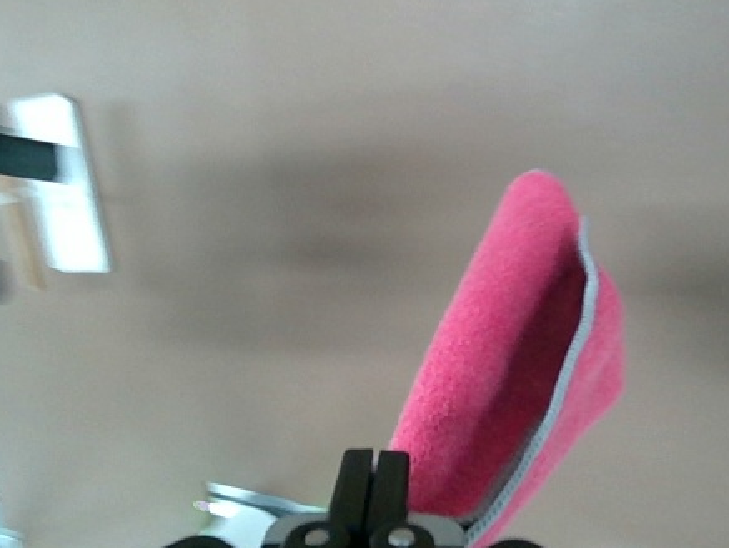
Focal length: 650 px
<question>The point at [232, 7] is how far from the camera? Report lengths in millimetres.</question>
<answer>About 726 millimetres</answer>
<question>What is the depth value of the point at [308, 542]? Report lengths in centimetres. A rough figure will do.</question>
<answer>About 12 centimetres</answer>
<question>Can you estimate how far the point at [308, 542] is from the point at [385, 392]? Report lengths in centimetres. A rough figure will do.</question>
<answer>About 65 centimetres</answer>
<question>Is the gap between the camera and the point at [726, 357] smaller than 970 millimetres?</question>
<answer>Yes</answer>
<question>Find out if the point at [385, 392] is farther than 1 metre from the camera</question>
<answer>No</answer>
